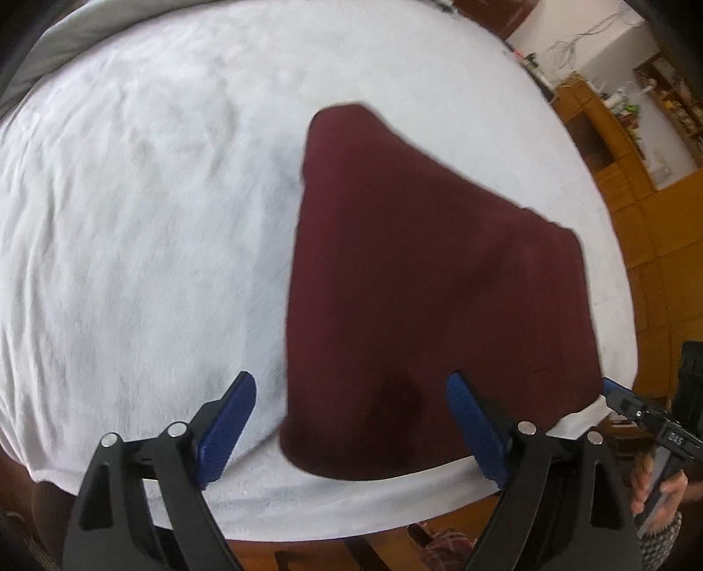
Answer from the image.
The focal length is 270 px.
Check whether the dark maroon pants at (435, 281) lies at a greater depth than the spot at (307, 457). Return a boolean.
true

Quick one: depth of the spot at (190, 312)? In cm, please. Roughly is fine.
15

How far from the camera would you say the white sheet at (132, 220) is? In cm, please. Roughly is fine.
15

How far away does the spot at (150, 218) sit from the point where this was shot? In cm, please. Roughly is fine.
15

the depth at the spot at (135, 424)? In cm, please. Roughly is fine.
12

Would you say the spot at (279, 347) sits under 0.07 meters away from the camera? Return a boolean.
false

